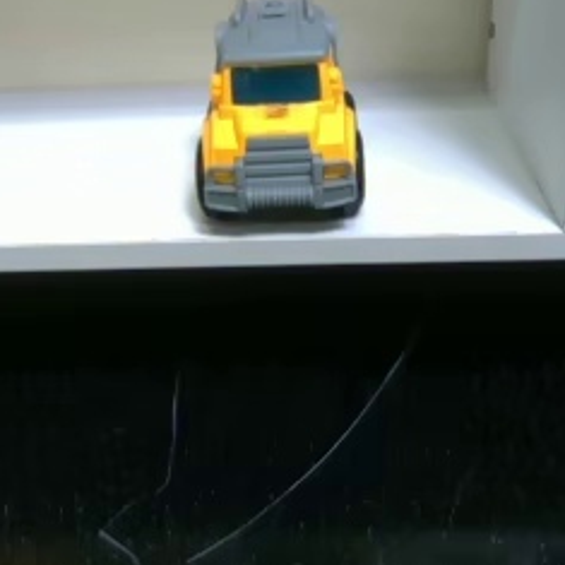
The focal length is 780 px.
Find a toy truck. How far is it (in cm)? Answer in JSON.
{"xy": [282, 143], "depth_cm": 27.4}
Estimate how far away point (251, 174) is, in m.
0.279
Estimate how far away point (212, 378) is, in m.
0.377
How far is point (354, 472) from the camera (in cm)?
32.0
